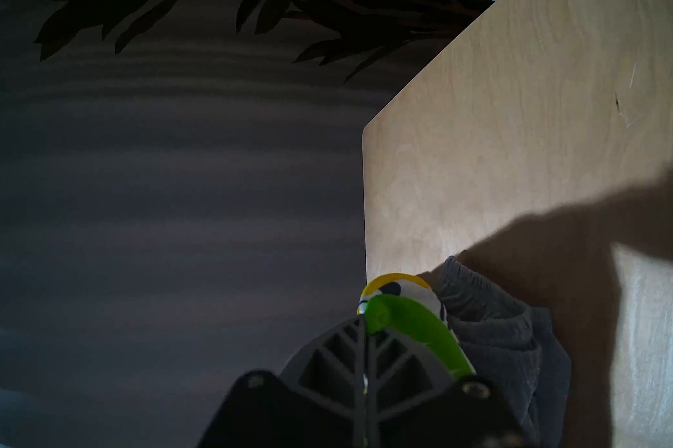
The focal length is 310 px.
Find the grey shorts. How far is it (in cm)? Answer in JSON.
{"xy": [502, 343], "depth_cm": 18.1}
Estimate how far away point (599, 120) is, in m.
0.16
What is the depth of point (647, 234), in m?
0.14
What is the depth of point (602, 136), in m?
0.16
